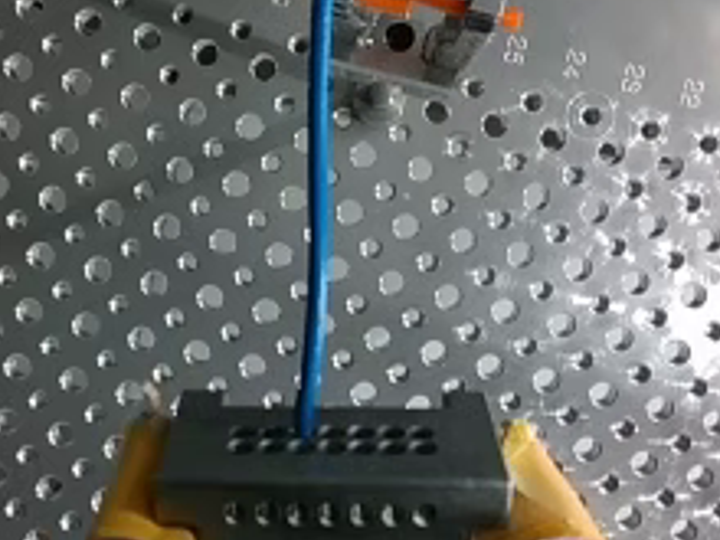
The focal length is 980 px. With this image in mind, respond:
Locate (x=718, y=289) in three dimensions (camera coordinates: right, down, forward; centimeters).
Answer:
(12.2, 0.7, 34.2)

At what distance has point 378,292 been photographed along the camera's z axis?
0.339m

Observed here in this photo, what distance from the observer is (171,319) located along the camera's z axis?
1.119 ft

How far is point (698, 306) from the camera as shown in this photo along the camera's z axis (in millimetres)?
342

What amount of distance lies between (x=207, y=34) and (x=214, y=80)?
0.015 meters

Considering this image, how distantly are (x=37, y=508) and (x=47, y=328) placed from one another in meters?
0.065

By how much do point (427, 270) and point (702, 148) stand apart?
0.327ft

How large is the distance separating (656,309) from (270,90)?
15.2 centimetres

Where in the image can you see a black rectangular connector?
[325, 446]

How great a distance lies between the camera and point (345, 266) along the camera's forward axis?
340mm

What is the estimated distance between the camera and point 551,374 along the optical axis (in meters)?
0.346

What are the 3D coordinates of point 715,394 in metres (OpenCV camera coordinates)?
(0.122, 0.043, 0.345)

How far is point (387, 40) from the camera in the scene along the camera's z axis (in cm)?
21.4

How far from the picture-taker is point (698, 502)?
0.348m

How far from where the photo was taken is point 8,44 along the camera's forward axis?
330mm
